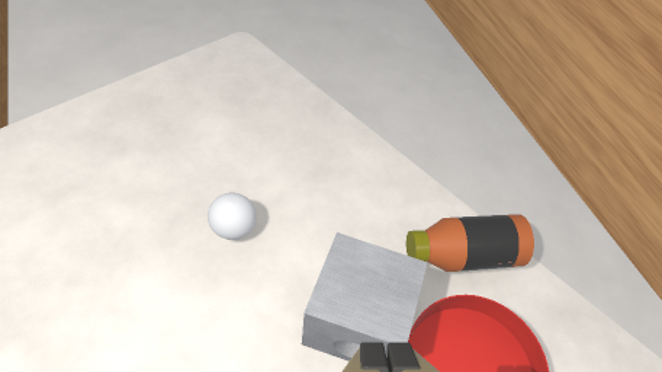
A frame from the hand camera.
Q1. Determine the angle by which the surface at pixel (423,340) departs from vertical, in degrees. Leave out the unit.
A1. 90

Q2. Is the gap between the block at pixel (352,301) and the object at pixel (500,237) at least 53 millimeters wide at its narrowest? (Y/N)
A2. N

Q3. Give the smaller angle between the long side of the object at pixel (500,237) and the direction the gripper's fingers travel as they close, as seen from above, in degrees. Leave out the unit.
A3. 9

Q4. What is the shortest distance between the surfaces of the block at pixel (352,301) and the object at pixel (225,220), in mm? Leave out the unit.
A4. 79

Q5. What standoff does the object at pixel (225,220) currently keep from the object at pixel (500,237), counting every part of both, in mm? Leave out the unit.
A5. 140

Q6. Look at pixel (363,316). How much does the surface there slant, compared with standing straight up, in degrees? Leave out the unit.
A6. 90

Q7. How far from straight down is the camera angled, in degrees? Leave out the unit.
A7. 39

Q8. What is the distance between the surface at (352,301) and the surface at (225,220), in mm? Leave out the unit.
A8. 139

